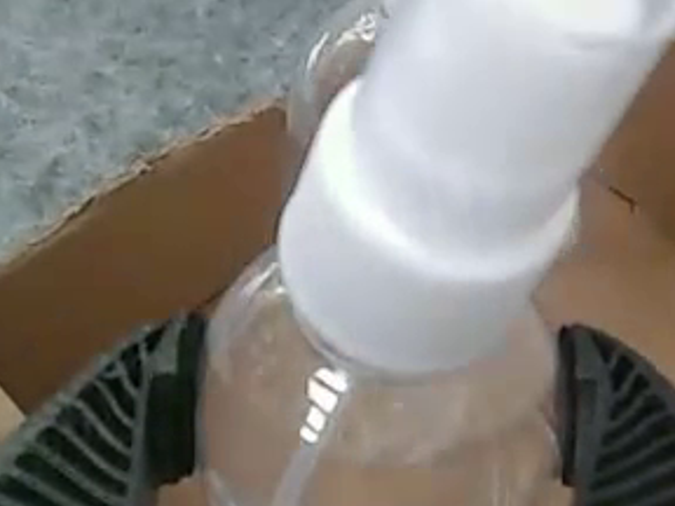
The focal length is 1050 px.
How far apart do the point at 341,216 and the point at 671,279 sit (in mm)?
227

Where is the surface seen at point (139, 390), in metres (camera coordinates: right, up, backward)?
(-0.021, -0.014, -0.115)

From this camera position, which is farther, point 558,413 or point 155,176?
point 155,176

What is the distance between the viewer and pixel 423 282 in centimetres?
9.6

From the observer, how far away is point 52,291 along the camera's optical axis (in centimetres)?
24.1

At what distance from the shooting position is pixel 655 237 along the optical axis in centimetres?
31.1

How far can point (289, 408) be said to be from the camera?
0.381ft

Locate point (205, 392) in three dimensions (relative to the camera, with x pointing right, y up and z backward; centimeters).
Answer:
(-1.5, -1.6, -12.4)

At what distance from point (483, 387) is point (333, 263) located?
0.085 feet

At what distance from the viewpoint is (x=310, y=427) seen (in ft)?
0.38

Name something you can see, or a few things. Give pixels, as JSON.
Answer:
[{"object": "capped spray bottle", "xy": [479, 71]}, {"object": "clear bottle", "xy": [380, 495]}]

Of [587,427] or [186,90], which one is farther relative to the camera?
[186,90]

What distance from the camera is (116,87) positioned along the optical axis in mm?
323

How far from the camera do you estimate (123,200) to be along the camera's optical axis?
24.4cm

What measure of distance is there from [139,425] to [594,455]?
0.04 meters

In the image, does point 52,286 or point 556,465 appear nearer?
point 556,465

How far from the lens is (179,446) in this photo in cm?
12.2

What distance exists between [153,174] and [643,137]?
14.2 cm
